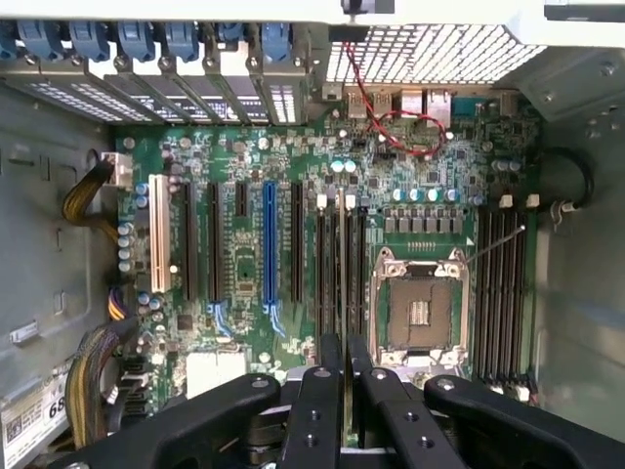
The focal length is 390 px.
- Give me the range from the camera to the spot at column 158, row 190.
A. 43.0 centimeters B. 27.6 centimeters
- B
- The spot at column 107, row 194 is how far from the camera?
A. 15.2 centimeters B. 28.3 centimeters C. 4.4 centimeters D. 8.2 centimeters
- B
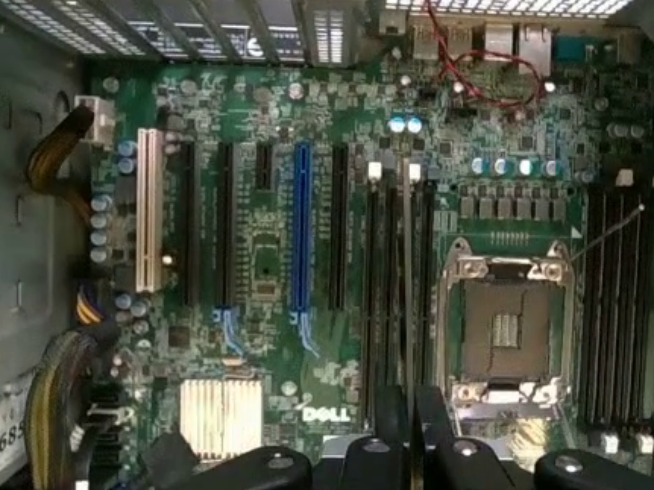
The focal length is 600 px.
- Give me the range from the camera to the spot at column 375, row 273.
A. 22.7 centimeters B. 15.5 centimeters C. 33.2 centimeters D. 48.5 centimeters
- C
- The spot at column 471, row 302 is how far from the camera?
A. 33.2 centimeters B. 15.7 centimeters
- A
